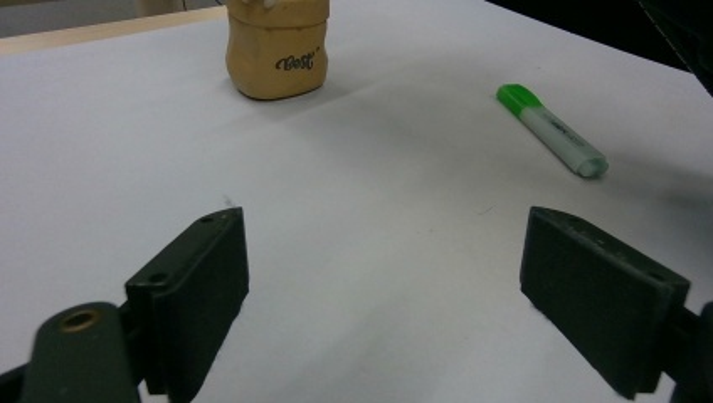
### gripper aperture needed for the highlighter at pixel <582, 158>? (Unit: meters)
0.024 meters

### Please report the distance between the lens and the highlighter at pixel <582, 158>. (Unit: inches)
10.5 inches

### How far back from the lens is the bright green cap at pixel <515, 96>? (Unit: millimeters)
325 millimeters

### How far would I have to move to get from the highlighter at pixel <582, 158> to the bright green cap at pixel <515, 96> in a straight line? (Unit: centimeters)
9.0 centimeters

